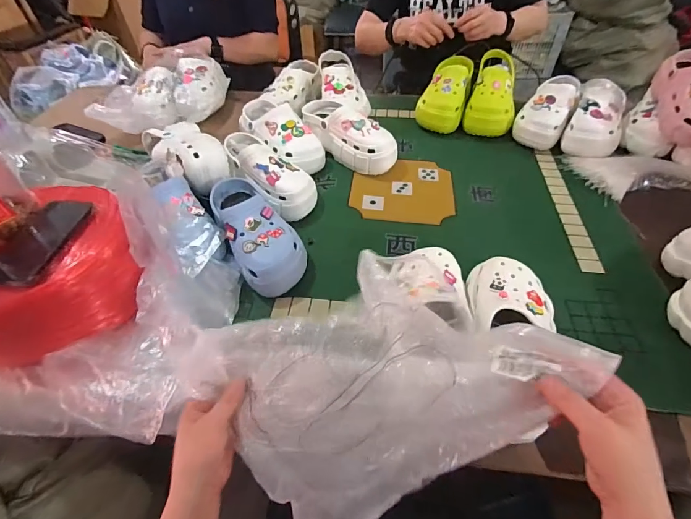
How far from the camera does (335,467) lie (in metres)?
0.397

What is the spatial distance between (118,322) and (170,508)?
13.07 inches

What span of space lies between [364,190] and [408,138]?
0.248 m

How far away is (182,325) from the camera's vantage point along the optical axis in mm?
486

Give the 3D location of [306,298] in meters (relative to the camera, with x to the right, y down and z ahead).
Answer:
(-0.064, 0.064, 0.608)

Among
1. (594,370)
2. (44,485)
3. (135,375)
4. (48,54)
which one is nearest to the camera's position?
(594,370)

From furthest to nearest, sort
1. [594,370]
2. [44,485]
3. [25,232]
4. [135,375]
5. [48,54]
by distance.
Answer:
[48,54] → [44,485] → [25,232] → [135,375] → [594,370]

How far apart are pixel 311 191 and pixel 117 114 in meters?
0.588

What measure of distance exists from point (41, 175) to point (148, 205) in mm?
332

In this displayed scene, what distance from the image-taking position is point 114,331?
57.1cm

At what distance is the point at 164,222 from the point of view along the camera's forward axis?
614mm

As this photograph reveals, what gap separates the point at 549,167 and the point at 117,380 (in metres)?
0.941

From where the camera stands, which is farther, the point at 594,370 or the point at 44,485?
the point at 44,485

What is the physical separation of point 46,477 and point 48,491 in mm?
31

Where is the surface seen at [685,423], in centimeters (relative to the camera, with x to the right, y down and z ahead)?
(44.1, 21.4, 48.0)

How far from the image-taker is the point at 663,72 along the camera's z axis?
85.2cm

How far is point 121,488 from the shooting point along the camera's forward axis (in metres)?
0.929

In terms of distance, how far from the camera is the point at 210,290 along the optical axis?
0.592 metres

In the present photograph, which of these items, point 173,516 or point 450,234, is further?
point 450,234

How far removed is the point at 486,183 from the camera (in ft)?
2.706

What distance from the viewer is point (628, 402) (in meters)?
0.313

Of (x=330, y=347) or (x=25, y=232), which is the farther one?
(x=25, y=232)

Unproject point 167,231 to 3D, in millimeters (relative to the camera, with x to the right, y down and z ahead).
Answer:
(-286, -44, 605)
